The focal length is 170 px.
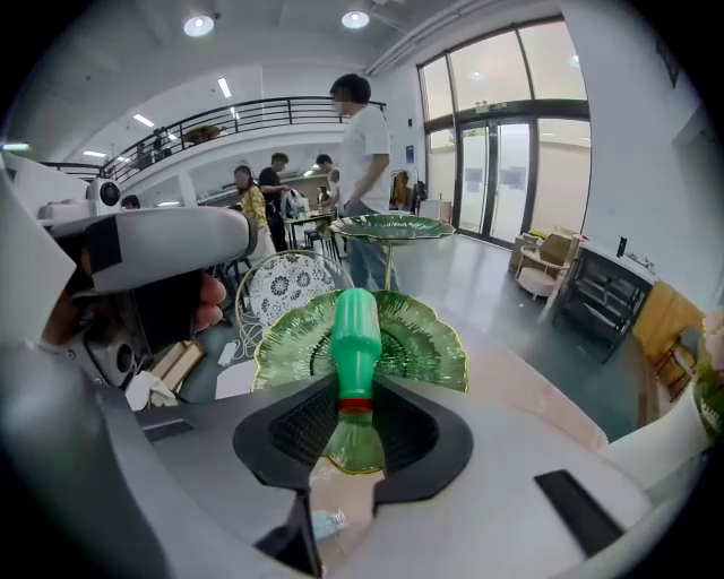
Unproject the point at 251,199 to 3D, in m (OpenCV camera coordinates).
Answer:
(-1.167, -1.006, 1.574)

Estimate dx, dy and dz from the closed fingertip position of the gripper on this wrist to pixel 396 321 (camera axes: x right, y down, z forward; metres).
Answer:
(0.047, -0.021, 0.071)

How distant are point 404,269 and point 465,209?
2.424 meters

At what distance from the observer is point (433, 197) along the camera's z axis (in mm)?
3712

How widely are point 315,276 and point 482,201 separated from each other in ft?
12.152

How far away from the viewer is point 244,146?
104.14 inches

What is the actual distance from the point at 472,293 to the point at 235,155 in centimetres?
507.3

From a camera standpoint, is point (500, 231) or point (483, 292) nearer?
point (483, 292)

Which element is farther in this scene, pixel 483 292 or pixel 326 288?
pixel 483 292

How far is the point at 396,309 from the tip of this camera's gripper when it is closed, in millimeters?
85

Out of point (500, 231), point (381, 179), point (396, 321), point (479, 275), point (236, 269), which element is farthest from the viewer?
point (500, 231)

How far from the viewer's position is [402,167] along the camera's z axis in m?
3.808

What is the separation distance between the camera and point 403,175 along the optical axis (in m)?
3.581

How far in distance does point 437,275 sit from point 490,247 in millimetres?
1827

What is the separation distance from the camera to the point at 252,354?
1165mm

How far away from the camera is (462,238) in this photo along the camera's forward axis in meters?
3.319

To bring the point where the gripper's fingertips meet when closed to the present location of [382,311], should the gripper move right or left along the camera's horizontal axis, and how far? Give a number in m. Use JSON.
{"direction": "right", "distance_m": 0.031}

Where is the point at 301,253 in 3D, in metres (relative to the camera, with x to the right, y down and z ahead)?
(-0.294, -0.194, 0.853)

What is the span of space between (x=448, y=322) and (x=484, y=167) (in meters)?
3.837

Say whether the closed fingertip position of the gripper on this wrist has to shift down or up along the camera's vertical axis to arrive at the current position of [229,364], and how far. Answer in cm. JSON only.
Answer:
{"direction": "down", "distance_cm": 50.9}

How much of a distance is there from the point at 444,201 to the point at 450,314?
150.19 inches

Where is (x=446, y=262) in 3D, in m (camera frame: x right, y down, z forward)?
(1.273, -0.411, 2.312)

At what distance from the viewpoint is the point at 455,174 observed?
3012 millimetres

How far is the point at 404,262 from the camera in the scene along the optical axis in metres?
2.433

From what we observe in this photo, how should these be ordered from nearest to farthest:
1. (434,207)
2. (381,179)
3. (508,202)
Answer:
(381,179), (508,202), (434,207)

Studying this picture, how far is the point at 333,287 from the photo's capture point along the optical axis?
87.7cm

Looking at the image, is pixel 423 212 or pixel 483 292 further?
pixel 423 212
